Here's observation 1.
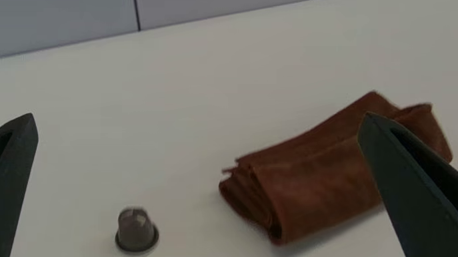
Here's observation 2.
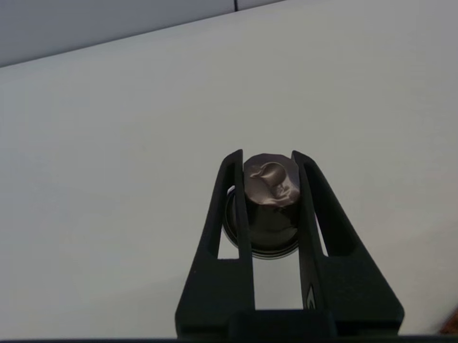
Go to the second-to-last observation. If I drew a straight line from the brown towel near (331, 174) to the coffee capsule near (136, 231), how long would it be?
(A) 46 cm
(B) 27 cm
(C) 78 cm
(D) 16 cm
D
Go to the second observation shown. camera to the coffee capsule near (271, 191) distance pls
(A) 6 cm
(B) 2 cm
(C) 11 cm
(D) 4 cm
C
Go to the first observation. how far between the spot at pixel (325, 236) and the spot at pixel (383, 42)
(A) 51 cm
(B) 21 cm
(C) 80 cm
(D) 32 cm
D
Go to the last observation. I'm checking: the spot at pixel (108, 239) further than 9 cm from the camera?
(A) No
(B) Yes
B
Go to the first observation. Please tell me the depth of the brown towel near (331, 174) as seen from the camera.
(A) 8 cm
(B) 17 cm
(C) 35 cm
C
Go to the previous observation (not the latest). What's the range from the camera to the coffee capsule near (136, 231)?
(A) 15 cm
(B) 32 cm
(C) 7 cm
B
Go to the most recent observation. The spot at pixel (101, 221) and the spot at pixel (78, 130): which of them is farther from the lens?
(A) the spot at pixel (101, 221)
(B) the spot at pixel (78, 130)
B
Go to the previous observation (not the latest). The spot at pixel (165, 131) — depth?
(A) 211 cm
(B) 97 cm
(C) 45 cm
C
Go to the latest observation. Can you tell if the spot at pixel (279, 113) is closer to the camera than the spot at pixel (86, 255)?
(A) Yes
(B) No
B
